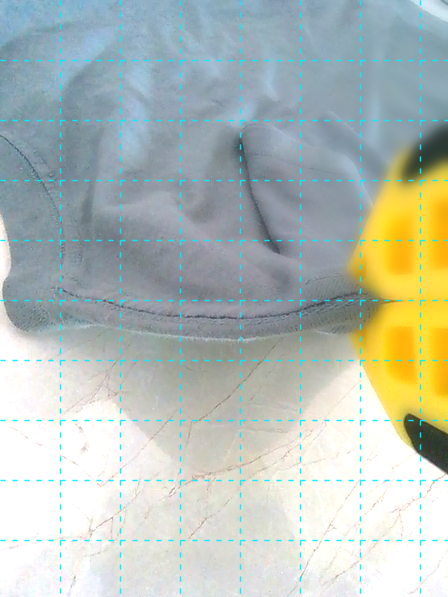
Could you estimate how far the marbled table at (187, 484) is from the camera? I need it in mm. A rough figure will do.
~130 millimetres
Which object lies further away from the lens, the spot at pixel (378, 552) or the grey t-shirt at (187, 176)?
the grey t-shirt at (187, 176)
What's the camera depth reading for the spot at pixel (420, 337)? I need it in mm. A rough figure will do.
~60 millimetres
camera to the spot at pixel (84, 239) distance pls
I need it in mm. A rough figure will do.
~175 millimetres
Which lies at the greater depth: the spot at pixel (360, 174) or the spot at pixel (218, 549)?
the spot at pixel (360, 174)
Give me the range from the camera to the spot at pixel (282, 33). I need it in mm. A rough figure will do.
~357 millimetres
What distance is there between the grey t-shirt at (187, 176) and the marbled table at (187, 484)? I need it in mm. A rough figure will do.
~162 millimetres
